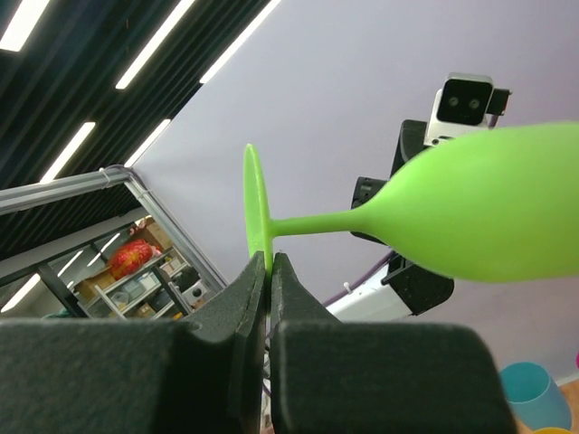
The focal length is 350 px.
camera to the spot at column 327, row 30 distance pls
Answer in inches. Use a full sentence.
The distance from the camera to the spot at column 327, row 30 is 26.8 in.
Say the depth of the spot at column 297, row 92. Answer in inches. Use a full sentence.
The depth of the spot at column 297, row 92 is 28.7 in.
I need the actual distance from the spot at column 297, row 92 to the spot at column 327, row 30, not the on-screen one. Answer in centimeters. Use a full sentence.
The spot at column 297, row 92 and the spot at column 327, row 30 are 12.9 cm apart.
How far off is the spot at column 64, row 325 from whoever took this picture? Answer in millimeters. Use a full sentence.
Seen from the camera, the spot at column 64, row 325 lies at a depth of 34 mm.
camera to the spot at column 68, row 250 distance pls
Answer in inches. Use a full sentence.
The spot at column 68, row 250 sits 155.2 in from the camera.
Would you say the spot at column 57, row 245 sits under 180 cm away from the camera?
No
